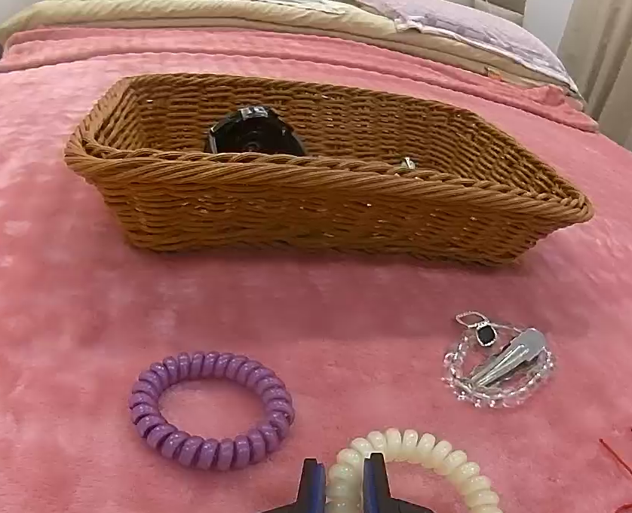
Quick one: depth of point (427, 444) in centimetres? Number only.
12.5
Which has the larger distance to the camera, the wicker basket located at (317, 206) or point (124, 145)?
point (124, 145)
Distance from point (395, 33) to the wicker basket located at (317, 206) in centimetres? Number only.
111.9
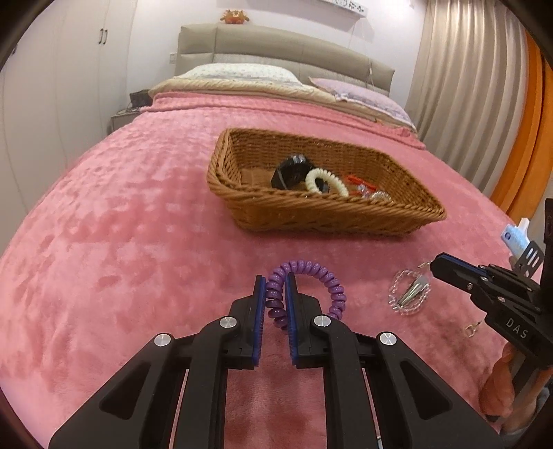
Quick one: depth of point (219, 406) in centimetres? Number only.
4.4
Which has the larger distance to the camera, point (289, 240) or point (201, 108)?
point (201, 108)
Distance from point (180, 336) to point (219, 406) in centimetres? Number only.
9.1
